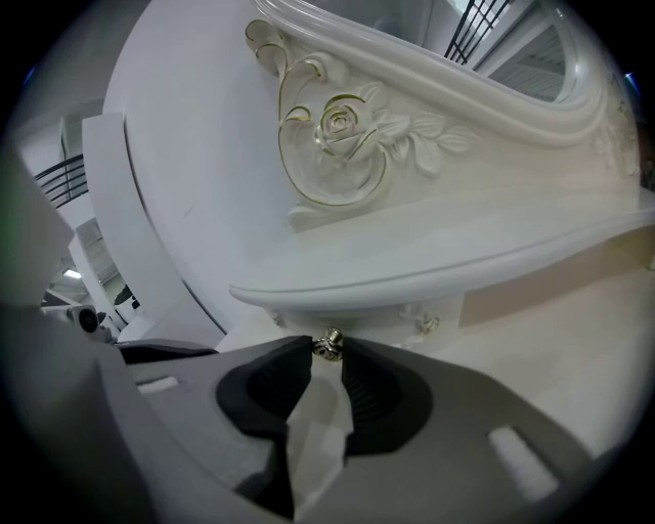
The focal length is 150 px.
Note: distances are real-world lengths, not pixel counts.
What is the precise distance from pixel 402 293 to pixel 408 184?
14.0cm

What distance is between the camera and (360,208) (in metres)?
0.173

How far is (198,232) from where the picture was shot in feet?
1.189

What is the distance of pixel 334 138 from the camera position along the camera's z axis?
0.411 feet

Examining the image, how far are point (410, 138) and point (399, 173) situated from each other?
0.124ft

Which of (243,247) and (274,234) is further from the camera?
(243,247)

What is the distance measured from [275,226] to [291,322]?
7.56 inches

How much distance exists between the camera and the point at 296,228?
222mm

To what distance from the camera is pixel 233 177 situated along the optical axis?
241 mm

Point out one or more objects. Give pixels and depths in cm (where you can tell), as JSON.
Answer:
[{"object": "drawer", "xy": [379, 323]}, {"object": "shelf", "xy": [430, 270], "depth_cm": 5.5}]

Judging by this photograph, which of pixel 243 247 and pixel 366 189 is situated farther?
pixel 243 247

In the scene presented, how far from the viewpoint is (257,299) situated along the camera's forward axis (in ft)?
0.320

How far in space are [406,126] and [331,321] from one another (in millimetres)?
194

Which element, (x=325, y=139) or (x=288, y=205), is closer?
(x=325, y=139)

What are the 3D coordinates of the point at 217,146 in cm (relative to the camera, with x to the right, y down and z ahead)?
(-21.4, -22.0, 21.7)

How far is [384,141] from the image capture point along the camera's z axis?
12.7 cm

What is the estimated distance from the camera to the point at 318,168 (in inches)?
6.54

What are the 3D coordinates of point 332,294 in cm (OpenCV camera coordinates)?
(0.1, 1.5, 6.9)
